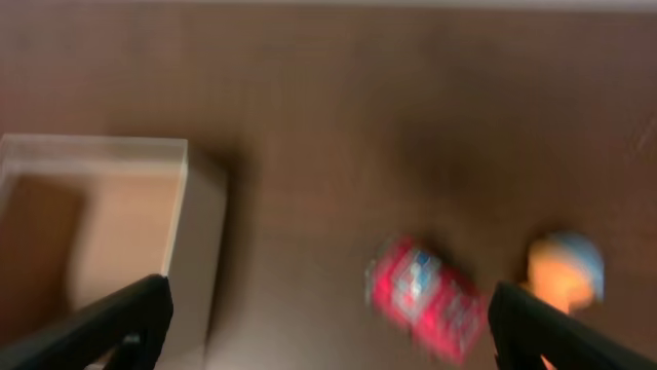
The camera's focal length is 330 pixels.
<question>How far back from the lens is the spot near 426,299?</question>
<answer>About 11.0 inches.</answer>
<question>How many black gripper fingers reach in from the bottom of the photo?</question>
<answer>There are two black gripper fingers.</answer>
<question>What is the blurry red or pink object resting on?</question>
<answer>A brown surface</answer>
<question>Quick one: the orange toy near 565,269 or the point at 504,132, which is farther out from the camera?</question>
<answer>The point at 504,132, it's more distant.</answer>
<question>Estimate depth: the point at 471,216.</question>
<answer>Around 13.6 inches.</answer>
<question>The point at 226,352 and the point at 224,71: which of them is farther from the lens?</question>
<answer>It's the point at 224,71.</answer>
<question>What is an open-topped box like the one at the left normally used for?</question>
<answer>Holding or storing things</answer>
